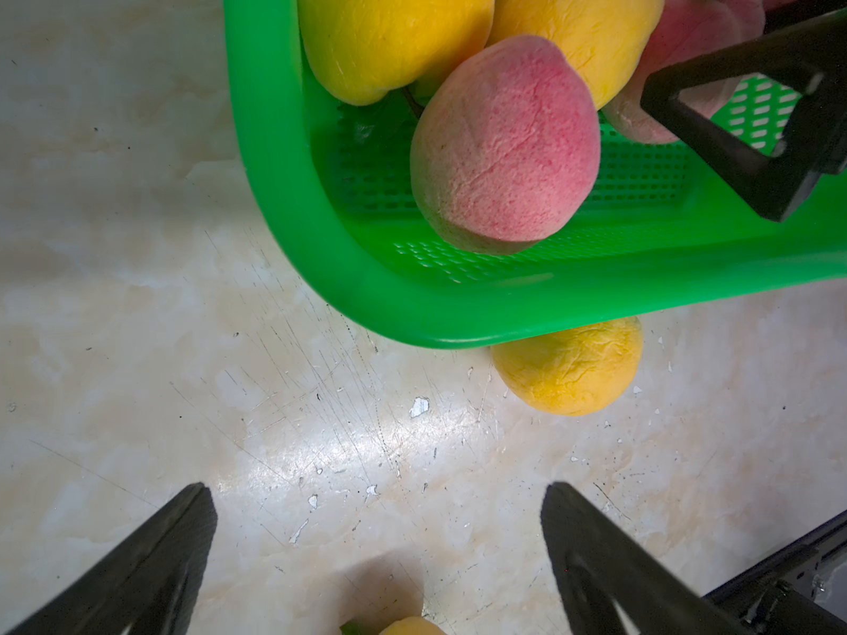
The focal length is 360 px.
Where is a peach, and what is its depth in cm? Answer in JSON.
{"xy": [505, 142], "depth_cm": 11.5}
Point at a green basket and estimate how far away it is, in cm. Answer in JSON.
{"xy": [480, 300], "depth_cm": 11.1}
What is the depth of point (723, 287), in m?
0.15
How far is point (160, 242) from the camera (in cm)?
16.1
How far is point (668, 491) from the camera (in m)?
0.32
